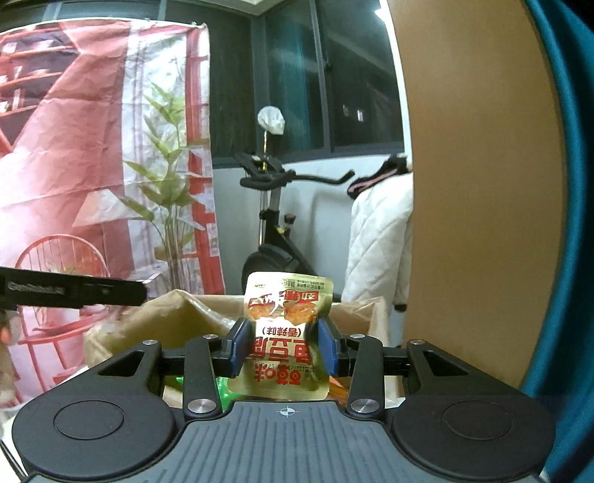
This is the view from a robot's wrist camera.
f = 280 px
Q1. For this photo, is the spot at pixel <450, 127> or the red plant-print backdrop at <92, 167> closer to the camera?
A1. The spot at pixel <450, 127>.

Q2. is the spot at pixel <151, 396> behind the open box at <170, 323> depth-wise
A2. No.

Q3. Tell me the distance from the camera to the spot at pixel <401, 44>.
A3. 40.5 cm.

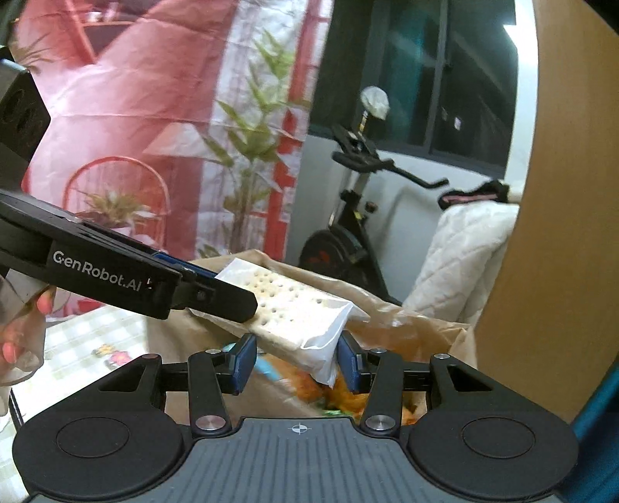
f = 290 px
Q4. For this photo, is the red plant-print backdrop at <135, 115> or the spot at pixel <498, 154> closer to the camera?
A4. The red plant-print backdrop at <135, 115>.

Q5. is the spot at pixel <390, 447> behind the spot at pixel <448, 221> depth-wise
A5. No.

Q6. Tell me the distance from the camera to the spot at pixel <488, 144>.
A6. 104.9 cm.

